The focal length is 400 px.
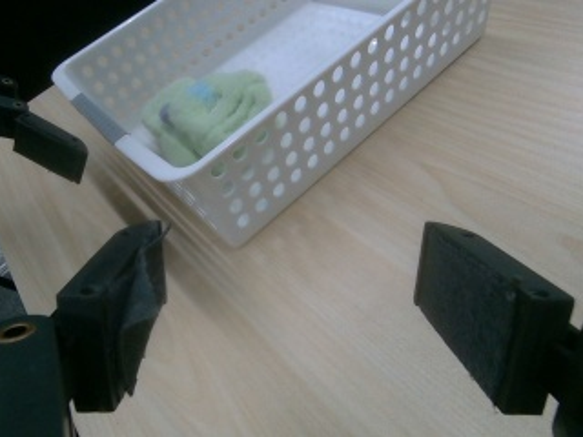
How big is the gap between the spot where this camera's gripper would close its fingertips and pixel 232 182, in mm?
110

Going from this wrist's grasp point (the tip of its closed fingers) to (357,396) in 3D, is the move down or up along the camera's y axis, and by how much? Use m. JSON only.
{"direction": "down", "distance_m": 0.077}

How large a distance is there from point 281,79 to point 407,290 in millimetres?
227

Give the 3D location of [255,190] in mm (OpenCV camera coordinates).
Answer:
(-21, -17, 232)

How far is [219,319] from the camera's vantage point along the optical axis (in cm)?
22.9

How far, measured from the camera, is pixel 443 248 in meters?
0.092

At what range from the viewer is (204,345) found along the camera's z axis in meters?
0.222

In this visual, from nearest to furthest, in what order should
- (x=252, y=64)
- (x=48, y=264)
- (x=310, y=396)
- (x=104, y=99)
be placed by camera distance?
(x=310, y=396) < (x=48, y=264) < (x=104, y=99) < (x=252, y=64)

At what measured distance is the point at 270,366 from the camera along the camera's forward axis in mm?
207

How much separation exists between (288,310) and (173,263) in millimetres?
89

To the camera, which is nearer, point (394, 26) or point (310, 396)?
point (310, 396)

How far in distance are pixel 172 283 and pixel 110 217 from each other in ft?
0.307

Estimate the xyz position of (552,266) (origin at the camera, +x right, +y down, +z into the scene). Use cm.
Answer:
(12.8, 2.4, 20.7)

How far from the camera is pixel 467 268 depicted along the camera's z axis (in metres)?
0.084

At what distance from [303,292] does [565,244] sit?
0.135 m

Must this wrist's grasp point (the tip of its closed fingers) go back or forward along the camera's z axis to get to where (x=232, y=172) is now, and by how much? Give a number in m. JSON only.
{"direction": "forward", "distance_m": 0.097}

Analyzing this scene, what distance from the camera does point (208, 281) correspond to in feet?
0.809

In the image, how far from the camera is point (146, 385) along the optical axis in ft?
0.704

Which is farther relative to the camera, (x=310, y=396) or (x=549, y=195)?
(x=549, y=195)

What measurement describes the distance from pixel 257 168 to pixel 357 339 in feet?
0.347

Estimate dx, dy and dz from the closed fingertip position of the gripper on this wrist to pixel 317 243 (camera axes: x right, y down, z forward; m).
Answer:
(0.017, 0.009, 0.133)

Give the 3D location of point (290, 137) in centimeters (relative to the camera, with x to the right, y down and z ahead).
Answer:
(-0.1, -4.6, 22.8)

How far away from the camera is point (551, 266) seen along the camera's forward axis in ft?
0.679

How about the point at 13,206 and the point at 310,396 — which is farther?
the point at 13,206

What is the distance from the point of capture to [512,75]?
29.2cm

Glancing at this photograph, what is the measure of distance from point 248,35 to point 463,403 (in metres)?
0.362

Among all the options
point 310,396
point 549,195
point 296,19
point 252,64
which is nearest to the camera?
point 310,396
